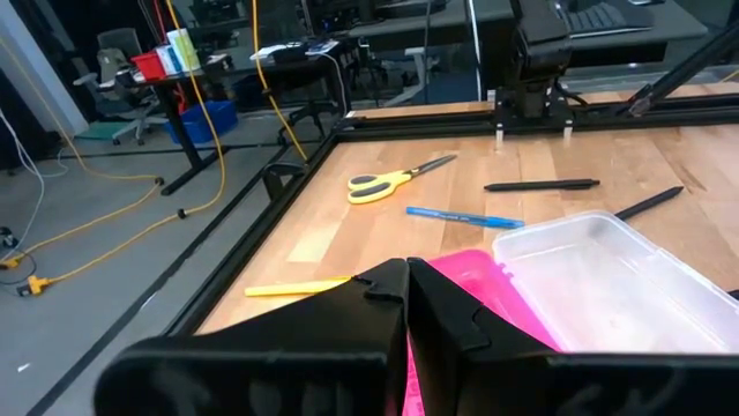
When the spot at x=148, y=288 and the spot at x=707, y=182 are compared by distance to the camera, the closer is the spot at x=707, y=182.
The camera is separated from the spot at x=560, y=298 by thirty-four centimetres.
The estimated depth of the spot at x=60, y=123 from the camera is three hundred ninety-four centimetres.
